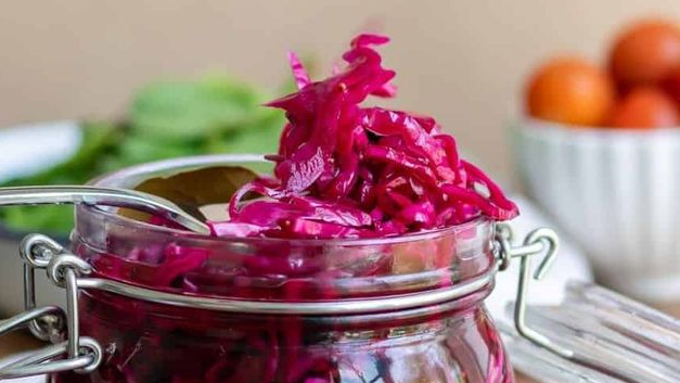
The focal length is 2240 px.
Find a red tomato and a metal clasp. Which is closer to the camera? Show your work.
Red tomato: pixel (569, 92), depth ≈ 75.0 cm
Metal clasp: pixel (30, 318), depth ≈ 49.1 cm
Compare the depths: 49.1 < 75.0
Answer: metal clasp
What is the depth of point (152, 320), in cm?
48.6
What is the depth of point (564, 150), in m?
0.74
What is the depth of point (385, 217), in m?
0.49
